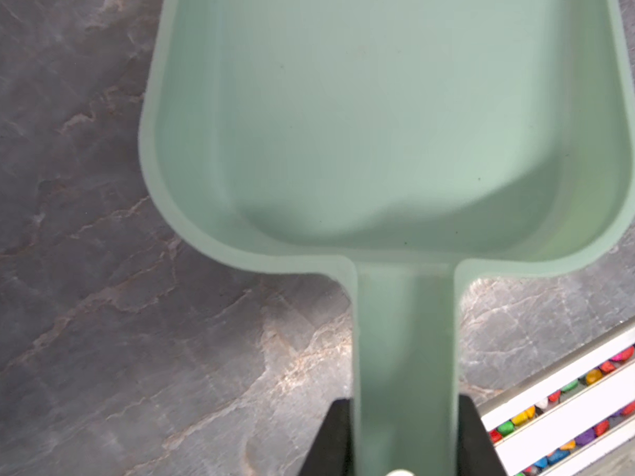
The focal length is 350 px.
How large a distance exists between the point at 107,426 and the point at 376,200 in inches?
6.52

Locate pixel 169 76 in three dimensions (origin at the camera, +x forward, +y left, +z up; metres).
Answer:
(0.108, 0.040, 0.043)

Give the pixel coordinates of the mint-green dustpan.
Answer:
[390, 90]

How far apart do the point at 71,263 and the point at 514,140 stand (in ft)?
0.64

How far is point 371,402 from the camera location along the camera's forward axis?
0.08m

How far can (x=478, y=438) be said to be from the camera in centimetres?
7.1

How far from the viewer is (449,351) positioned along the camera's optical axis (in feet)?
0.26

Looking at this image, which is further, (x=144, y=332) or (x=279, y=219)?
(x=144, y=332)

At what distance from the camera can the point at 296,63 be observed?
12.7 centimetres

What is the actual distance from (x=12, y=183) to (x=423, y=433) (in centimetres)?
19.5

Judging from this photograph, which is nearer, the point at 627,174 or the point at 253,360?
the point at 627,174

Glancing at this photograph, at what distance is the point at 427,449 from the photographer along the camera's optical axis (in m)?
0.08

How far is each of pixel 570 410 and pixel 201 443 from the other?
19.8cm

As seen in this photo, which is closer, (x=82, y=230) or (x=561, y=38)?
(x=561, y=38)

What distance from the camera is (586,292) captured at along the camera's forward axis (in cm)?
16.9

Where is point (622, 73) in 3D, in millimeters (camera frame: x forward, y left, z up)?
(90, -93, 47)

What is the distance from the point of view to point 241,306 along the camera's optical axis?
183 millimetres

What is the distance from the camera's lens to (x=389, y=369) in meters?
0.08
